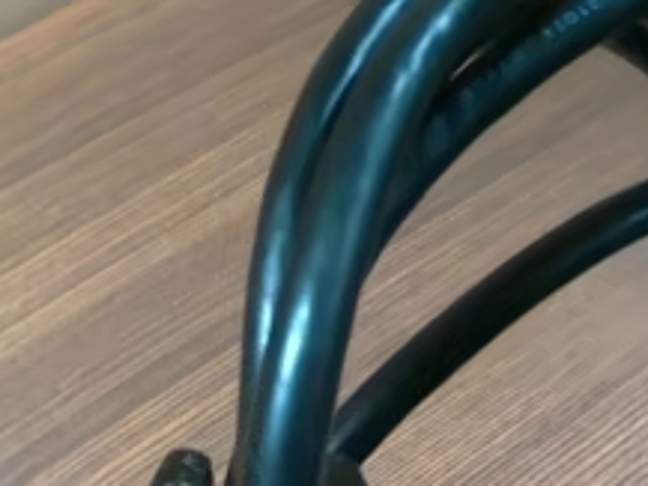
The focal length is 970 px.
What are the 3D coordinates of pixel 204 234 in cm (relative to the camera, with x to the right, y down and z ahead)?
(-5.3, -0.4, 42.2)

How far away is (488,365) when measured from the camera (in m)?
0.379

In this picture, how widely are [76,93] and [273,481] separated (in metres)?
0.424

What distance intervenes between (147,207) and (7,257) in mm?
66

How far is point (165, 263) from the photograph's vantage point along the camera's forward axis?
41.6cm

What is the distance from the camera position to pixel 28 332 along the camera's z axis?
403 mm

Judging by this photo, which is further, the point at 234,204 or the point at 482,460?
the point at 234,204

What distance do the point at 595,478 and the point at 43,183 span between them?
0.268m

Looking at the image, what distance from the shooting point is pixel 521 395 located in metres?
0.371

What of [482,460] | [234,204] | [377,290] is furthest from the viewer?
[234,204]

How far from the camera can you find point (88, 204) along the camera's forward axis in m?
0.436

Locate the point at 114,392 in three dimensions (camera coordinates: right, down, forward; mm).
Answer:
(-83, 58, 384)

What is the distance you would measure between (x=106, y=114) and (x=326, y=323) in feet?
1.336

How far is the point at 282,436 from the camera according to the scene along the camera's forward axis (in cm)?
7.8

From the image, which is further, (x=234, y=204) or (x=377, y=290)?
(x=234, y=204)

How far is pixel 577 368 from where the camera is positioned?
1.232 feet

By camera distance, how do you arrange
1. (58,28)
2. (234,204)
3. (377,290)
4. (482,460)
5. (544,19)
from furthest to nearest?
(58,28), (234,204), (377,290), (482,460), (544,19)

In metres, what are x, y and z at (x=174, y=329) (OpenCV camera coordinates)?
(-0.062, 0.035, 0.398)

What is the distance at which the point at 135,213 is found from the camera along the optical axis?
43.1 centimetres

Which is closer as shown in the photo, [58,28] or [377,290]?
[377,290]

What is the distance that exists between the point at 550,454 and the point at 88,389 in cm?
17.8

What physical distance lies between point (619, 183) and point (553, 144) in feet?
0.109

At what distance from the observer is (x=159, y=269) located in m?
0.414
